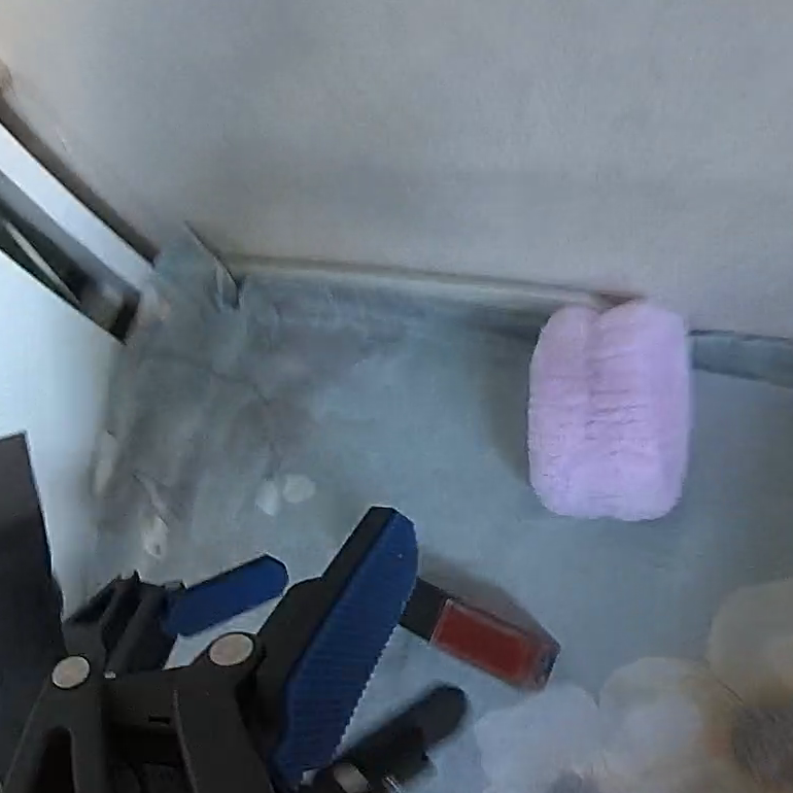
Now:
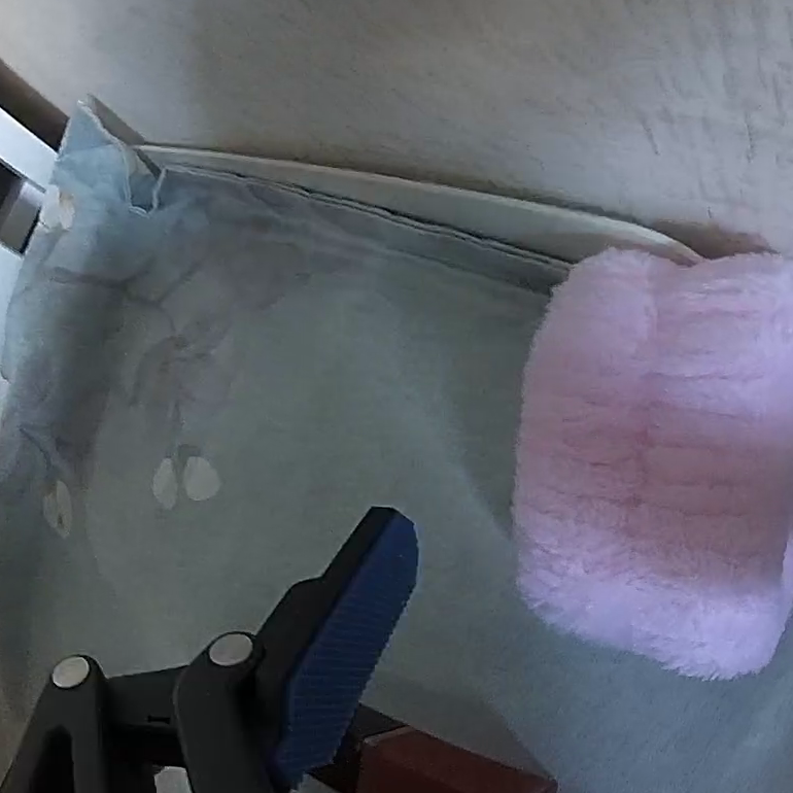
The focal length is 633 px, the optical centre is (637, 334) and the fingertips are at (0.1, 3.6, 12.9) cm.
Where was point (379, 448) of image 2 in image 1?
[429, 449]
